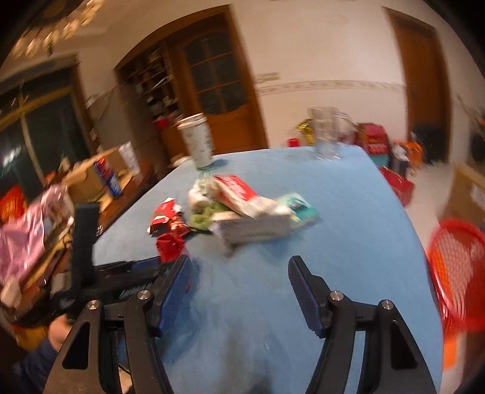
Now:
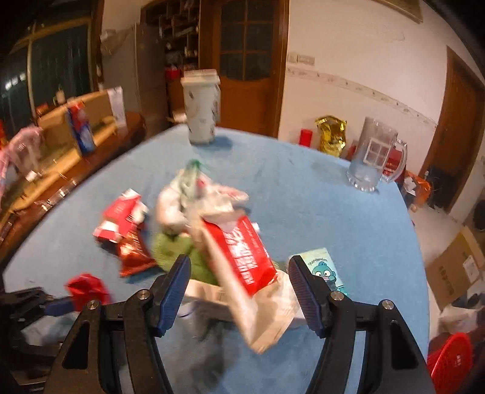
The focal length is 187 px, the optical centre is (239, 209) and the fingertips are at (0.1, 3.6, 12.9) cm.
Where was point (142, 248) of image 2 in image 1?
[184, 222]
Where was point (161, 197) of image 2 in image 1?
[189, 193]
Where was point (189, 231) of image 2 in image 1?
[211, 203]
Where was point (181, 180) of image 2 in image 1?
[199, 182]
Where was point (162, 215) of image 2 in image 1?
[192, 200]
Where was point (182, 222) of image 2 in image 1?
[206, 200]
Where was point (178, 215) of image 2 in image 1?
[202, 197]
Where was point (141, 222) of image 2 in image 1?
[179, 211]
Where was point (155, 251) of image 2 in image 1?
[191, 222]
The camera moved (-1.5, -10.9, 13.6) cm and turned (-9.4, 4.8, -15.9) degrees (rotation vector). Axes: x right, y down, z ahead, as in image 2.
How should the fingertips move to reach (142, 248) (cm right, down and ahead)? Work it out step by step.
Match in image 1: (184, 222)
Lens distortion: too large to triangulate
Depth by eye ≈ 19.2 cm
Right of the camera ≈ -11.2 cm
Down from the camera ≈ 4.6 cm
From the fingertips = (right, down, depth) − fingertips = (-11.2, 4.6, 19.2) − (0.1, 3.6, 12.9) = (-11.3, 1.0, 6.3) cm
Would closing now pinch that exact spot? no
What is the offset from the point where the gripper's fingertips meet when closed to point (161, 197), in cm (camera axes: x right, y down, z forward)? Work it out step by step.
Match in image 1: (189, 193)
Lens distortion: small
Without the rotation = (189, 193) rotated by (9.4, -4.8, 15.9) degrees = (181, 145)
Parallax in y = 145 − 197 = -52 px
Pixels from centre = 145 − 209 = -64 px
Depth = (focal length × move down − pixels from centre × move ahead) ÷ parallax = (187 × (-10.9) − (-64) × 13.6) ÷ (-52) = (-2038.3 − (-870.4)) ÷ (-52) = -1167.9 ÷ (-52) = 22.5 cm
Right of the camera ≈ -10.1 cm
Down from the camera ≈ -1.5 cm
From the fingertips = (right, down, depth) − fingertips = (-10.1, -1.5, 22.5) − (0.1, 3.6, 12.9) = (-10.2, -5.1, 9.6) cm
Would closing now pinch that exact spot? no
